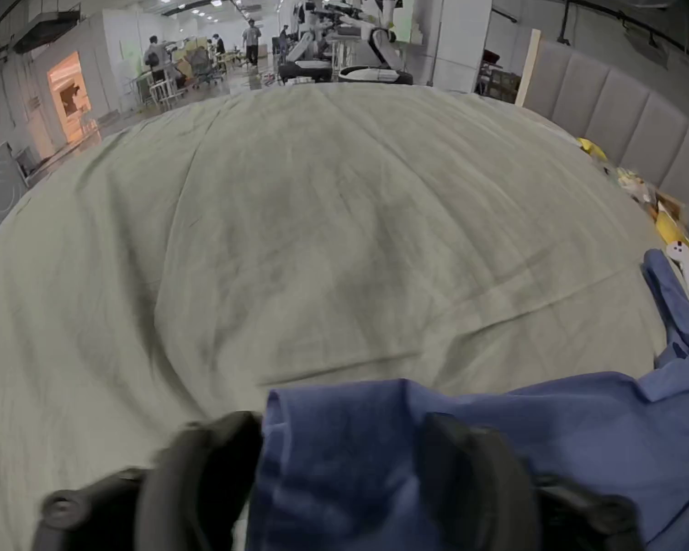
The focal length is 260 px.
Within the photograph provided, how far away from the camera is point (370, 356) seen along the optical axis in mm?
113

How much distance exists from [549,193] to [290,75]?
364.4 centimetres

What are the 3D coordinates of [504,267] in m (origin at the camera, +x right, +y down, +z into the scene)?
(0.109, -0.007, 0.156)

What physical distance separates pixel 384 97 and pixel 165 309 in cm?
55.3

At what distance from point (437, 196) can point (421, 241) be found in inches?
2.57

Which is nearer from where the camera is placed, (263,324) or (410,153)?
(263,324)

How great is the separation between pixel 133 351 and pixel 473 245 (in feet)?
0.723

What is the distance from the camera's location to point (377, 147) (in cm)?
26.4

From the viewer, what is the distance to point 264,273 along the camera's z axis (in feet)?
0.464

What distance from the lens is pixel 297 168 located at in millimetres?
223

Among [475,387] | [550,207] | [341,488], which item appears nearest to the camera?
[341,488]

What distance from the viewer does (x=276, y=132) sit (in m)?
0.293

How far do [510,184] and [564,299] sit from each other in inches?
6.10

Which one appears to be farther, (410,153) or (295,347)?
(410,153)

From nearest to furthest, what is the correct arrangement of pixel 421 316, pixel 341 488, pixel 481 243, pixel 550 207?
pixel 341 488
pixel 421 316
pixel 481 243
pixel 550 207

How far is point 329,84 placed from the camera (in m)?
0.564

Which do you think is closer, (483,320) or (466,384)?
(466,384)

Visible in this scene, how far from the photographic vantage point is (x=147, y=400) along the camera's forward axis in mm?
89

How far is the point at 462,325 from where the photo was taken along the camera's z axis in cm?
12.6

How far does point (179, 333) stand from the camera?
114 millimetres

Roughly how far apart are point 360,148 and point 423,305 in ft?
0.655

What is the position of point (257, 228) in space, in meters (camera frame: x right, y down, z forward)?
(-0.058, -0.032, 0.167)

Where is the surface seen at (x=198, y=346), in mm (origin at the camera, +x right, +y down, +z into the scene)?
(-71, 33, 110)
